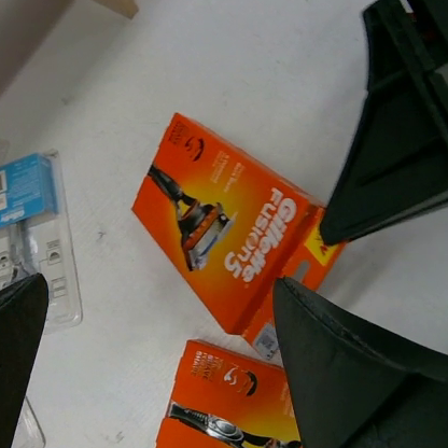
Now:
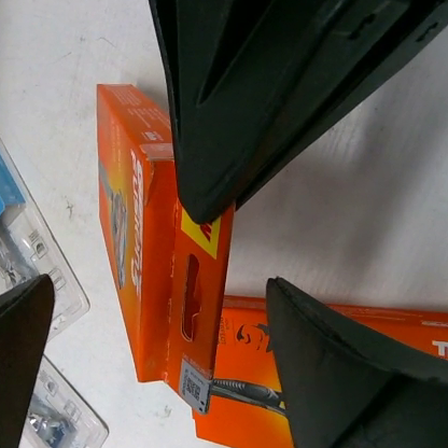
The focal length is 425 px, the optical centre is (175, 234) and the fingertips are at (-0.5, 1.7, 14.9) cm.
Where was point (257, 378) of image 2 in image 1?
[231, 417]
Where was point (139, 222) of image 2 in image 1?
[266, 232]
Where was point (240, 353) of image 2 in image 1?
[222, 393]
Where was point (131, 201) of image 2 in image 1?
[251, 219]
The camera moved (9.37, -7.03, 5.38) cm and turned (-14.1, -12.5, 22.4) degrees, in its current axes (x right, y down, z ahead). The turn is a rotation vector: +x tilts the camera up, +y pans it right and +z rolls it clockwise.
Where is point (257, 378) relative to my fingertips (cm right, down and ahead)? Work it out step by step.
Same point in image 1: (231, 417)
Lens distortion: small
With the camera's turn undone = (231, 417) rotated by (14.1, 12.5, -22.4) degrees = (368, 261)
Shift in y = 261 - 378 = -117 px
Pixels from centre = 261 - 234 = 27 px
Depth = (focal length * move down - pixels from centre * move ahead) / shift = (425 * (-7.03) - 27 * 5.38) / (-117) = (-2987.75 - 145.26) / (-117) = -3133.01 / (-117) = 26.8 cm
Right of the camera = (x - centre x) * depth / focal length = (257 - 175) * 26.8 / 425 = 5.2 cm
Down from the camera = (y - centre y) * depth / focal length = (378 - 234) * 26.8 / 425 = 9.1 cm
Offset = (right, down, depth) - fingertips = (5.2, 9.1, 26.8) - (-0.5, 1.7, 14.9) = (5.7, 7.4, 11.9) cm
Would the fingertips close on that exact spot? no
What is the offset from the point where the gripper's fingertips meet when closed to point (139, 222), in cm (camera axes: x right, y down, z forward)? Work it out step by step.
Same point in image 1: (266, 232)
Lens distortion: small
With the camera's turn undone = (266, 232) rotated by (14.1, 12.5, -22.4) degrees = (343, 64)
Shift in x = 343 - 139 = 204 px
Pixels from centre = 343 - 175 = 168 px
Depth = (focal length * move right - pixels from centre * move ahead) / shift = (425 * 9.37 - 168 * 5.38) / 204 = (3982.25 - 903.84) / 204 = 3078.41 / 204 = 15.1 cm
Right of the camera = (x - centre x) * depth / focal length = (139 - 175) * 15.1 / 425 = -1.3 cm
Down from the camera = (y - centre y) * depth / focal length = (222 - 234) * 15.1 / 425 = -0.4 cm
Offset = (right, down, depth) - fingertips = (-1.3, -0.4, 15.1) - (-0.5, 1.7, 14.9) = (-0.8, -2.1, 0.2) cm
Would the fingertips close on that exact spot? no
